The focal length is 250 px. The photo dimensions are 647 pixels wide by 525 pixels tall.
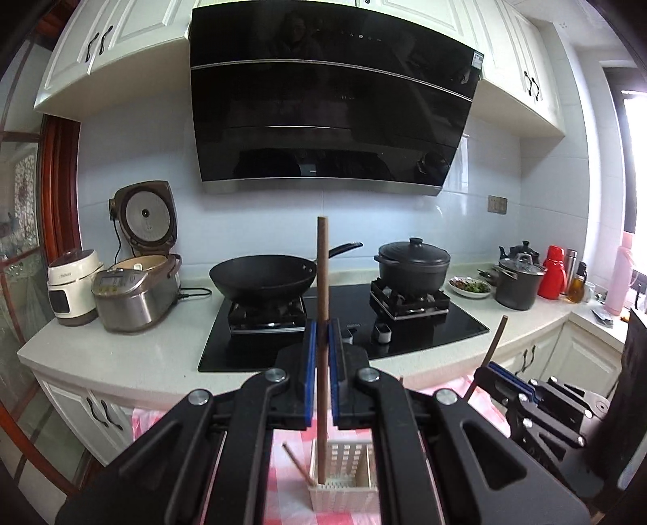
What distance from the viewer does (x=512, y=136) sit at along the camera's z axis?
1.001 meters

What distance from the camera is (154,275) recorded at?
62.0cm

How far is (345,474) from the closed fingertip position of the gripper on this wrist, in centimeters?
37.2

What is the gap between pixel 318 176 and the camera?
796 millimetres

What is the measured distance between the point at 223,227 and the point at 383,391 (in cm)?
93.8

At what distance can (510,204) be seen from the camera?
44.14 inches

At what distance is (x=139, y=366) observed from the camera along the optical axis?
0.448 meters

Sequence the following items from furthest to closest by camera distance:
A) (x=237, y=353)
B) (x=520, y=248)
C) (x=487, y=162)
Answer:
(x=487, y=162) → (x=520, y=248) → (x=237, y=353)

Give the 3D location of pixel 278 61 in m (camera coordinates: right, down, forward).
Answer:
(-0.117, -0.549, 0.494)

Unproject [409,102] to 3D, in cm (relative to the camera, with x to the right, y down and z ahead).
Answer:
(27.0, -51.3, 62.6)

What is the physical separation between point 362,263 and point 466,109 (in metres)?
0.756

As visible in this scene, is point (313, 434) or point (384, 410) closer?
point (384, 410)

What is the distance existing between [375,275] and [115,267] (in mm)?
967

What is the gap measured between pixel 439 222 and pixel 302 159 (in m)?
0.702

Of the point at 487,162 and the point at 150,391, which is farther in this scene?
the point at 487,162

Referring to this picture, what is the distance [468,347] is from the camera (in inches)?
21.85

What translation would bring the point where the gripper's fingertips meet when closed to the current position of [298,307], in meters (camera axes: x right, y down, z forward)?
(-0.066, 0.079, 0.544)

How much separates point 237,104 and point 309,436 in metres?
0.845

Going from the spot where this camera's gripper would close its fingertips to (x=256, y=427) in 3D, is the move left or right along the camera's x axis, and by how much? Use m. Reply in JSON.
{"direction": "left", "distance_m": 0.017}

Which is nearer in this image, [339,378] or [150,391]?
[339,378]

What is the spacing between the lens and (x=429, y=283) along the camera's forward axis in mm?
684

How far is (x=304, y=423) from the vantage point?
6.2 centimetres

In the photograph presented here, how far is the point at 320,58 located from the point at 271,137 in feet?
0.925

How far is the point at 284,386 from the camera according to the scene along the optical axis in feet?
0.244

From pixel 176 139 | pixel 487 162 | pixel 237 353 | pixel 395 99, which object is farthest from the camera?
pixel 487 162

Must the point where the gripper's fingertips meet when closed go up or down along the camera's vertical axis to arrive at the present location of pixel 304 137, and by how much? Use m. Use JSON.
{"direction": "up", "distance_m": 0.427}

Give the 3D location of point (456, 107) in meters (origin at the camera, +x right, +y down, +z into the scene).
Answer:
(0.458, -0.542, 0.634)
